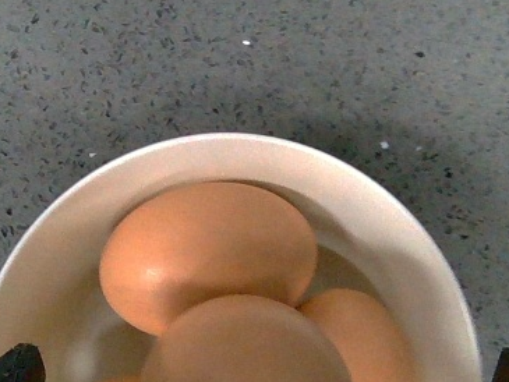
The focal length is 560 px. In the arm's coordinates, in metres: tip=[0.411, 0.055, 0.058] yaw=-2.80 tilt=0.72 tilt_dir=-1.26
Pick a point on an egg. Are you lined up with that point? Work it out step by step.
Egg: at (202, 241)
Where the gripper would land if lowered straight down: (257, 362)
Error right in the image ≈ -0.011 m
Error up in the image ≈ 0.027 m
Image right, in the arm's axes = (cos(yaw), sin(yaw)) = (cos(-2.80), sin(-2.80)) = (-0.942, -0.335)
Image up, in the arm's axes = (-sin(yaw), cos(yaw)) = (0.335, -0.942)
Move = error right × image right + error up × image up = -0.011 × (-0.942, -0.335) + 0.027 × (0.335, -0.942) = (0.019, -0.022) m
Goal = tip + move = (0.411, 0.055) + (0.019, -0.022) = (0.430, 0.033) m
Distance to move = √(0.019² + (-0.022)²) = 0.029 m
Lined up (within 0.02 m)? 0.029 ≥ 0.02, so no
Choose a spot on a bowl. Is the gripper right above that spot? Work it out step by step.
Bowl: at (48, 304)
Where the gripper would land if lowered straight down: (257, 362)
Error right in the image ≈ -0.049 m
Error up in the image ≈ 0.012 m
Image right, in the arm's axes = (cos(yaw), sin(yaw)) = (cos(-2.80), sin(-2.80)) = (-0.942, -0.335)
Image up, in the arm's axes = (-sin(yaw), cos(yaw)) = (0.335, -0.942)
Move = error right × image right + error up × image up = -0.049 × (-0.942, -0.335) + 0.012 × (0.335, -0.942) = (0.050, 0.005) m
Goal = tip + move = (0.411, 0.055) + (0.050, 0.005) = (0.461, 0.060) m
Distance to move = √(0.050² + 0.005²) = 0.050 m
Lined up (within 0.02 m)? 0.050 ≥ 0.02, so no
